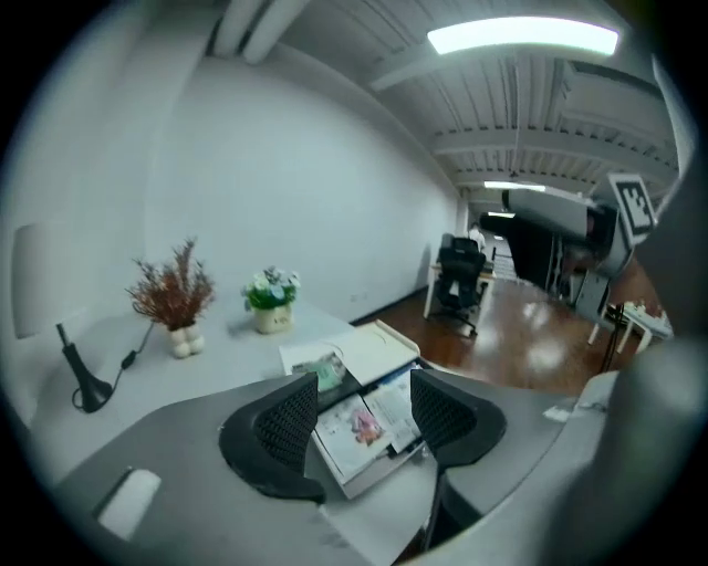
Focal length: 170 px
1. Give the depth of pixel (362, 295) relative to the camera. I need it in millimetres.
1856mm.
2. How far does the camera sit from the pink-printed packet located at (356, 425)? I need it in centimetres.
19.4cm.
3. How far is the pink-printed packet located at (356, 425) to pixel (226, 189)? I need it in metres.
1.187m.
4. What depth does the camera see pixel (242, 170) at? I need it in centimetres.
76.6cm.
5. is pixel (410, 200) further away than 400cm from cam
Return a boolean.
False
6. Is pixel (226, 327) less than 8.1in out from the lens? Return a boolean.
False
